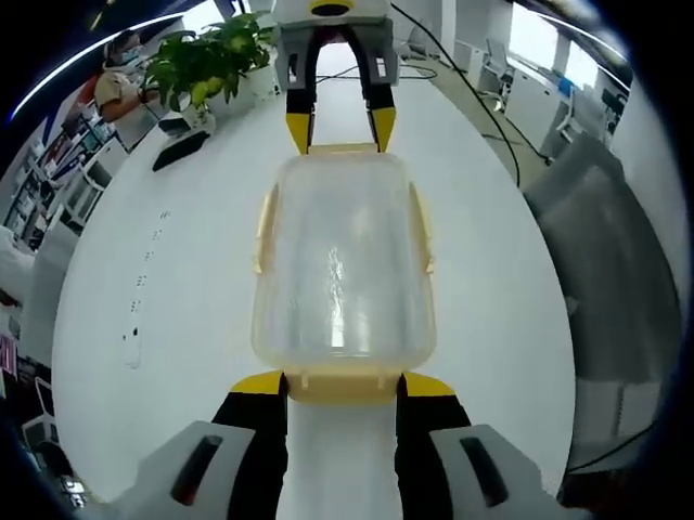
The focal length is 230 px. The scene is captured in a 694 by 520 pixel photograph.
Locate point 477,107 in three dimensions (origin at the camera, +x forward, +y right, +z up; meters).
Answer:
(2.024, 1.737, 2.072)

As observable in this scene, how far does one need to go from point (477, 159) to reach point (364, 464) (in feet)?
1.448

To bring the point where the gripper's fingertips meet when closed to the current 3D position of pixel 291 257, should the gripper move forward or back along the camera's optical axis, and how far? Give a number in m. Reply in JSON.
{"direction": "forward", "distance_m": 0.071}

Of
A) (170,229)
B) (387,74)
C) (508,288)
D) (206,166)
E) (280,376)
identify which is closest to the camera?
(280,376)

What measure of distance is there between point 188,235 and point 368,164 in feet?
0.902

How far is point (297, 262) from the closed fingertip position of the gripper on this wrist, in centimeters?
9.6

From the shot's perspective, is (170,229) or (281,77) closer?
(281,77)

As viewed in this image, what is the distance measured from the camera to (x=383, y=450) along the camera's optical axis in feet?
0.506

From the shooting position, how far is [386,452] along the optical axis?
153 mm

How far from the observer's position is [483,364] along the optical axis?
17.8cm

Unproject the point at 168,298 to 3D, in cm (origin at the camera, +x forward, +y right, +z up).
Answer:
(23.8, -23.1, -4.0)

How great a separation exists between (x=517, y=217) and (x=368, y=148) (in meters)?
0.239

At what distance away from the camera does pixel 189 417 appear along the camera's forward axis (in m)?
0.171

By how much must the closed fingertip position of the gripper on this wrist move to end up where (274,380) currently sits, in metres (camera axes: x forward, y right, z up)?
(-0.030, -0.029, -0.002)

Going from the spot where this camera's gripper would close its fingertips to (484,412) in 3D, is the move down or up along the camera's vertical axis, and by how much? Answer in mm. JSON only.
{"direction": "down", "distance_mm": 88}

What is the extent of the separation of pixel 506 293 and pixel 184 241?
0.425 m

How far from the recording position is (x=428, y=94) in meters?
0.437

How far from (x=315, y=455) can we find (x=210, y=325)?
173 mm

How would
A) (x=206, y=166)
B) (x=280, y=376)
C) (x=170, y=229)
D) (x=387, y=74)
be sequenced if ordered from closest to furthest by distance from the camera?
1. (x=280, y=376)
2. (x=387, y=74)
3. (x=170, y=229)
4. (x=206, y=166)

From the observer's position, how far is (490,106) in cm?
204.2

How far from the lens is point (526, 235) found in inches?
9.27

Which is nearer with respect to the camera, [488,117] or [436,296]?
[436,296]

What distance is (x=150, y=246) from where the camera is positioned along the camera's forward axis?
0.935 feet

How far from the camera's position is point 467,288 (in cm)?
21.4

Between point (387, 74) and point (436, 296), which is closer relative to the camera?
point (387, 74)

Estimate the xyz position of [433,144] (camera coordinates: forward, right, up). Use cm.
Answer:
(32.4, 15.2, 20.8)
